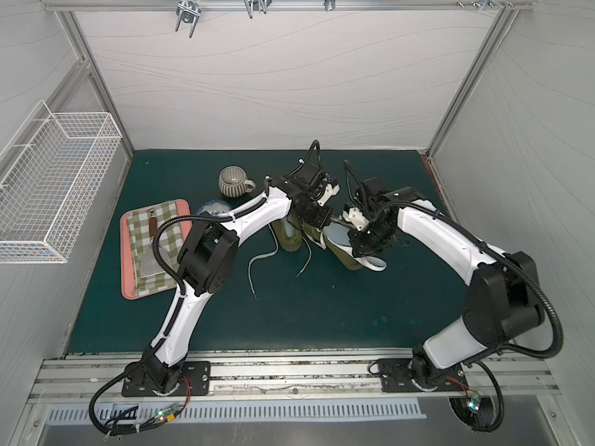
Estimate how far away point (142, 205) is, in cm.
104.7
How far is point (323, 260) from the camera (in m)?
0.935
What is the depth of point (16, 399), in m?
0.721
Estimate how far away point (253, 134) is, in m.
1.177
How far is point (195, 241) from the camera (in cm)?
57.7
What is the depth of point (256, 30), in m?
0.905
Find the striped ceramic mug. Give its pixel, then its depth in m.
(233, 181), 1.142 m
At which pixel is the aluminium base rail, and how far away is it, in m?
(53, 382), 0.760 m
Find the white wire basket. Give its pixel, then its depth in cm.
(34, 205), 69.2 cm
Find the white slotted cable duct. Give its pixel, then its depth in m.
(141, 412), 0.713 m
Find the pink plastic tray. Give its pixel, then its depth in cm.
(182, 207), 106.3 cm
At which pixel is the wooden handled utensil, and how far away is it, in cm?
(153, 224), 100.7 cm
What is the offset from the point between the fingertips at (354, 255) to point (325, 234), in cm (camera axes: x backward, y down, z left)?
-4.9, -4.9, 7.3
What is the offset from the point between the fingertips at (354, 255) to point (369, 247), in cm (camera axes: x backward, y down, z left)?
9.6, -4.2, -0.9
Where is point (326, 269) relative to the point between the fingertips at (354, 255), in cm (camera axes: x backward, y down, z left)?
-7.1, 5.8, 6.6
